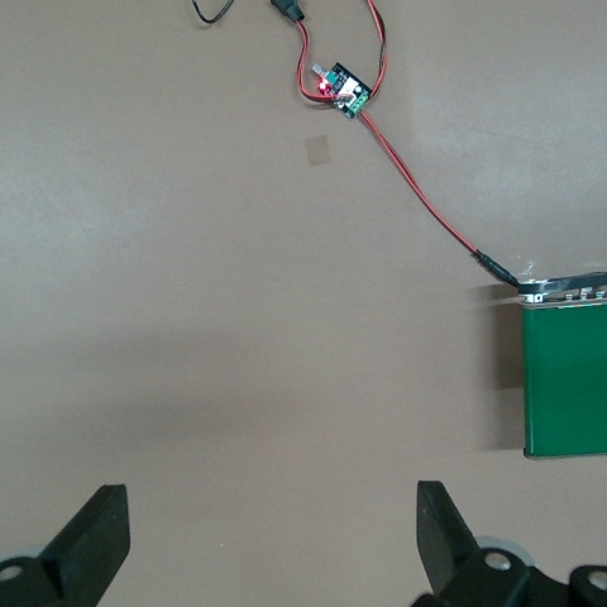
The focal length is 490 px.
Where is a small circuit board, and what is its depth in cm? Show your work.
Location: (350, 94)
Edges: (314, 65), (362, 106)
Size in pixels = √((362 − 314)² + (106 − 65)²) = 63 px
Physical size ≈ 6.6 cm
Depth = focal length × physical size / size in pixels = 490 × 6.6 / 63 = 51.3 cm
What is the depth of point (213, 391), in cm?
56.0
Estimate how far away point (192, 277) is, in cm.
54.4
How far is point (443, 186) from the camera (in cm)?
51.9
